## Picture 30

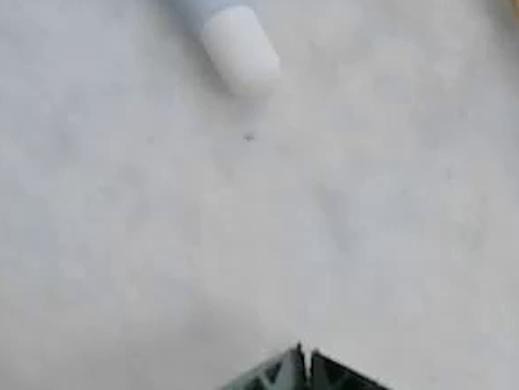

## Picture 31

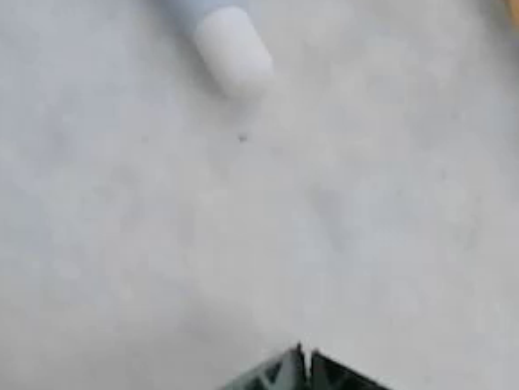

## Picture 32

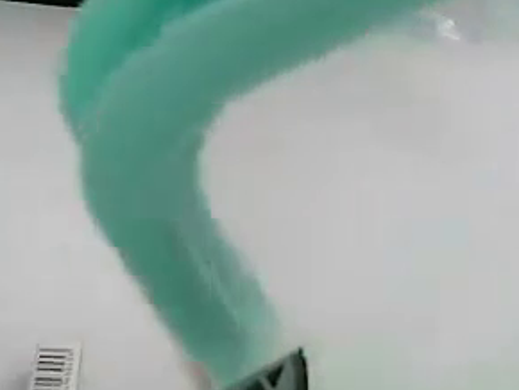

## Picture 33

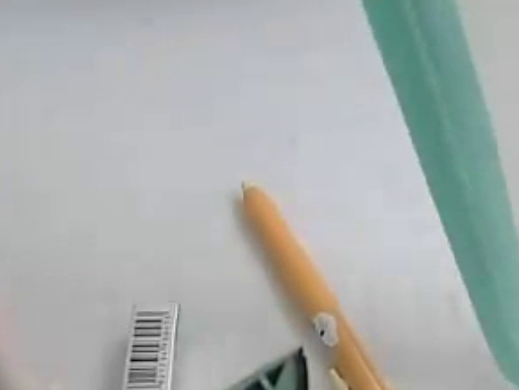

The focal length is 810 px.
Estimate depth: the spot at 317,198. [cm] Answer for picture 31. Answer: 18.1 centimeters.
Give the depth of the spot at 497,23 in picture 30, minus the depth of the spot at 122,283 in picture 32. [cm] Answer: -14.6 centimeters.
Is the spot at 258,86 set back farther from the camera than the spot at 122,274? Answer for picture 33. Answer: Yep.
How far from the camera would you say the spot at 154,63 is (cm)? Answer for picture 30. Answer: 19.0 centimeters.
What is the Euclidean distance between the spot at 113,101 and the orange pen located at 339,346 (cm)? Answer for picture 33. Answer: 14.8 centimeters.
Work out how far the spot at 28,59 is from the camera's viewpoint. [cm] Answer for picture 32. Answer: 42.3 centimeters.
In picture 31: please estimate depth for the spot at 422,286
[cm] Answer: 17.4 centimeters.
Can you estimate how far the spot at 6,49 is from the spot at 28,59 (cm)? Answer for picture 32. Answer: 1.3 centimeters.
